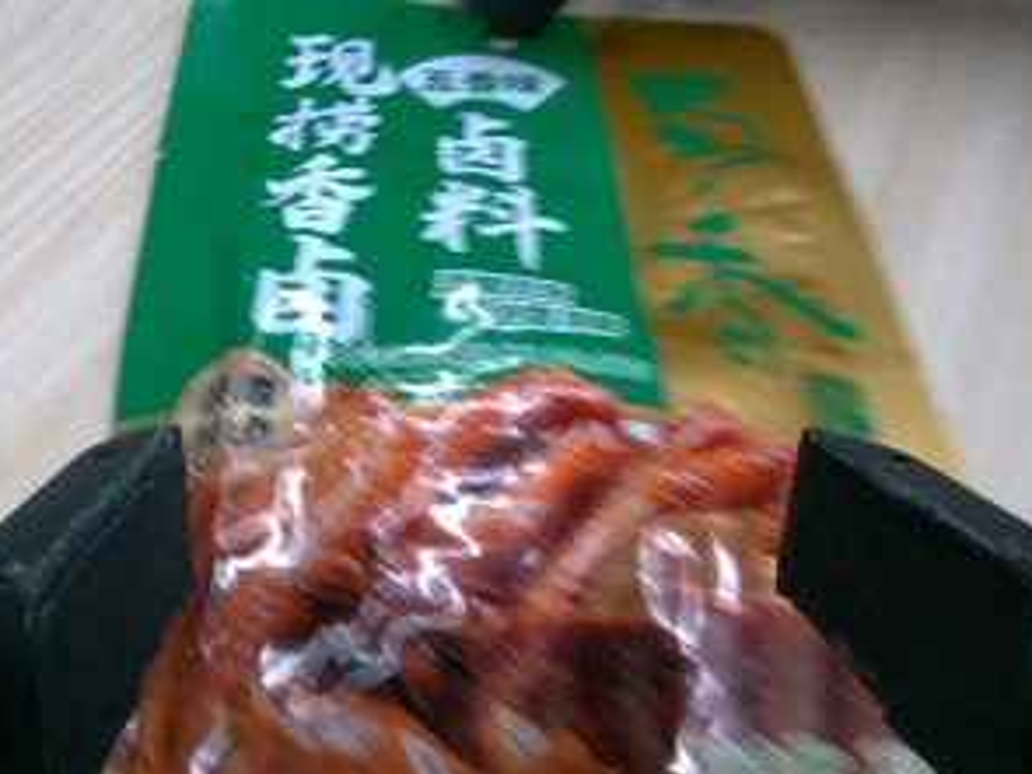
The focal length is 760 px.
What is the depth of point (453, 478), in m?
0.125
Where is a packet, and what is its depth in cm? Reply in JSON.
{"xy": [509, 299], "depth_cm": 14.6}
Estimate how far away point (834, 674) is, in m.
0.101
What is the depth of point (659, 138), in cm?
18.1
